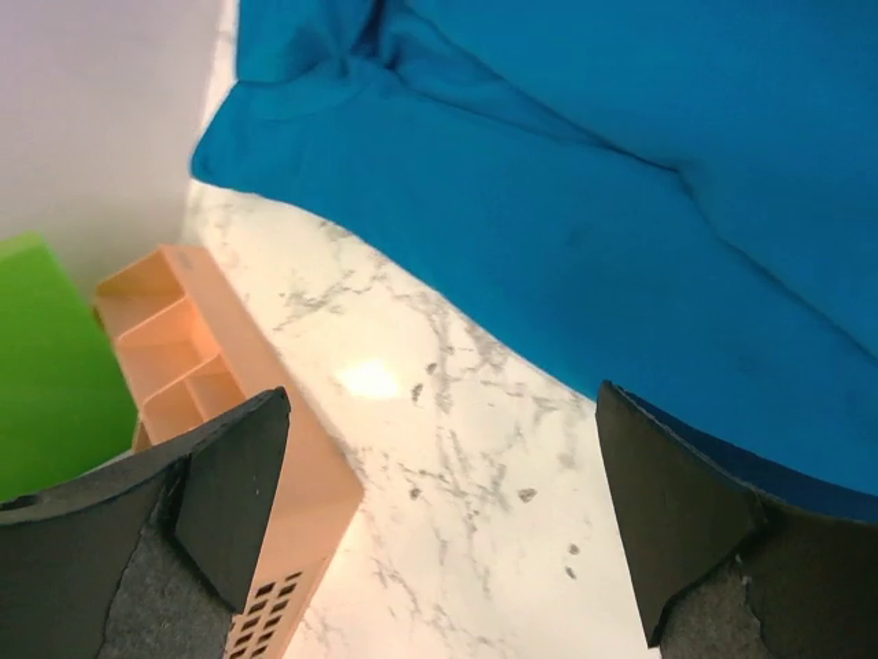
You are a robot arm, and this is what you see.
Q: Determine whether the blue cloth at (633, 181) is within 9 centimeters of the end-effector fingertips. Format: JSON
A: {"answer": false}
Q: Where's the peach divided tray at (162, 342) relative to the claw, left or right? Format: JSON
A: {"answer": "left"}
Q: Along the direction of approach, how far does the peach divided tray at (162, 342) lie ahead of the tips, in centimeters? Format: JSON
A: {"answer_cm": 21.6}
